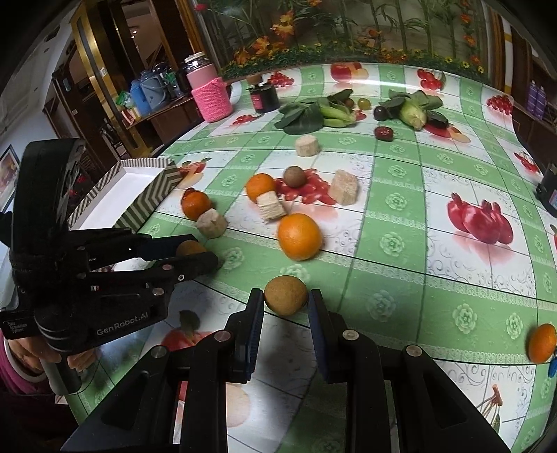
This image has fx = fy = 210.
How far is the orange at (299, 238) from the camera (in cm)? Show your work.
Actual size ≈ 3.3 cm
Edge pixels: (292, 213), (306, 259)
Apparent size = √((306 - 292)² + (259 - 213)²) = 48 px
Depth = focal length × actual size / apparent size = 210 × 3.3 / 48 = 14.4 cm
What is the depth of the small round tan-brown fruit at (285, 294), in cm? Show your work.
Actual size ≈ 2.3 cm
Edge pixels: (271, 309), (300, 280)
Apparent size = √((300 - 271)² + (309 - 280)²) = 41 px
Depth = focal length × actual size / apparent size = 210 × 2.3 / 41 = 11.8 cm
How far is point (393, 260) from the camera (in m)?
0.146
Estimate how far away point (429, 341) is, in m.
0.104
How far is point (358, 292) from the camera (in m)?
0.138
